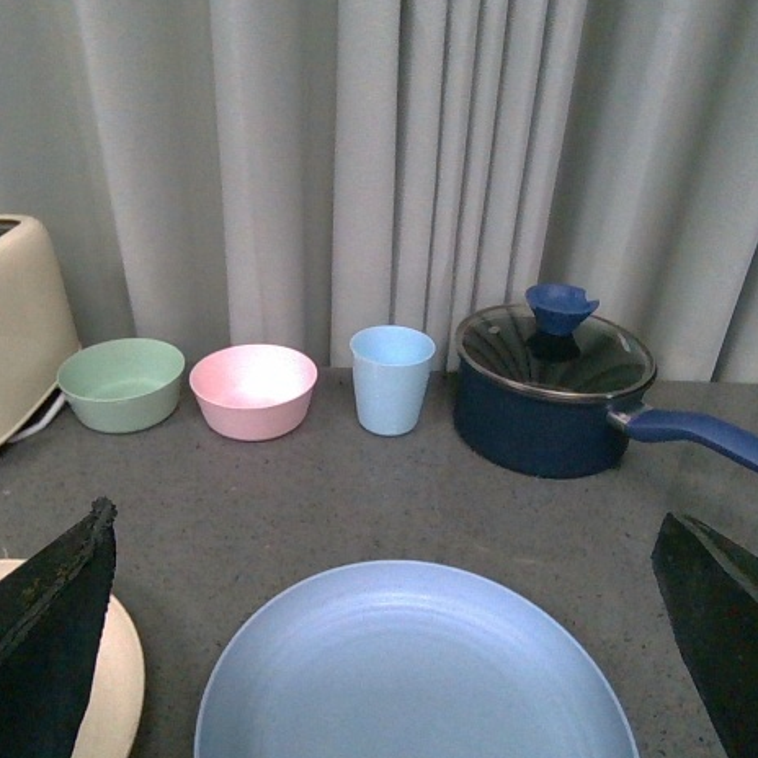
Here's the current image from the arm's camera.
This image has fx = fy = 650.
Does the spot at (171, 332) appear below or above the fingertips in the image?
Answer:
above
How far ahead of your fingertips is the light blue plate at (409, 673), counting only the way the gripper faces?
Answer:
168 mm
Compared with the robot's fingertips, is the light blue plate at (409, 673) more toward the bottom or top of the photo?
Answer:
bottom
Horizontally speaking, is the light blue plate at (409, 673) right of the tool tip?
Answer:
yep
